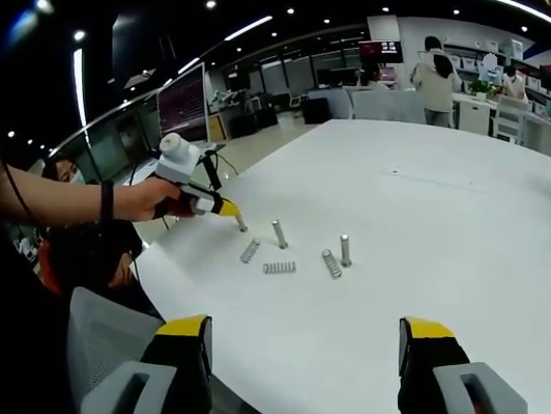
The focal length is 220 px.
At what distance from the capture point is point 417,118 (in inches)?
40.84

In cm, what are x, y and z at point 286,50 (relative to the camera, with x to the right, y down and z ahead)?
(14.5, -406.2, 461.7)

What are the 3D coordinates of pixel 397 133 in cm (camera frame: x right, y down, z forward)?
(50.2, -32.4, 78.8)

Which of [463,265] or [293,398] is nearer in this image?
[293,398]

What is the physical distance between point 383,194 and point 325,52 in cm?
556.5

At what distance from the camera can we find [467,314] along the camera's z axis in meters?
0.17

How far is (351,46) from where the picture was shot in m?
4.03

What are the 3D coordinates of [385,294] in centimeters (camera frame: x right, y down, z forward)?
(14.8, 11.7, 25.3)

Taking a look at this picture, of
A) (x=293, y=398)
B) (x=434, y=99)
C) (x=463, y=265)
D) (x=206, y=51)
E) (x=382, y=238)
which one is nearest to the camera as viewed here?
(x=293, y=398)

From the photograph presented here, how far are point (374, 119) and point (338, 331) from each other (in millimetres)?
1251

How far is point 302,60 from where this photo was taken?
4.66 meters

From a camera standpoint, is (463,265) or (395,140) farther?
(395,140)

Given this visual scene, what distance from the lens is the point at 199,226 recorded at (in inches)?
21.16

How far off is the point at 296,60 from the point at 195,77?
5.44 m

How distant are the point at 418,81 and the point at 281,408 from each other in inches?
105.84

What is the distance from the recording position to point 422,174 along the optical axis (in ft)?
1.55

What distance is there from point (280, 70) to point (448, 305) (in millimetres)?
5999

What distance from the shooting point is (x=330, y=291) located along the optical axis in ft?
0.94

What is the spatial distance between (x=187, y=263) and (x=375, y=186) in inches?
17.97

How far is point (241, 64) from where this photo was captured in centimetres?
499.4

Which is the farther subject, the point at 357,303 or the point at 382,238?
the point at 382,238

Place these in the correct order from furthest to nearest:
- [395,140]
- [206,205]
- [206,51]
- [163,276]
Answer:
[206,51]
[395,140]
[163,276]
[206,205]

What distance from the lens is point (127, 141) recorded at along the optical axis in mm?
4633
